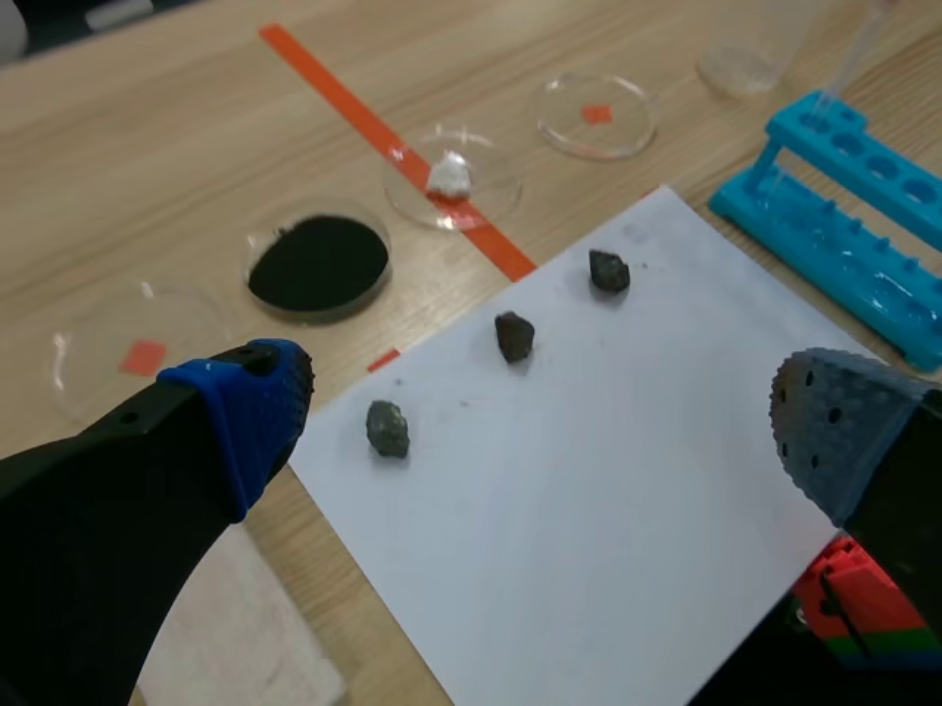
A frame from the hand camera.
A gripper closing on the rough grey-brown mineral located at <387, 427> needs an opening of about 19 mm.
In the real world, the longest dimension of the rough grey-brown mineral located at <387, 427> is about 27 mm.
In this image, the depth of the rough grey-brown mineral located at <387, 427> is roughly 278 mm.
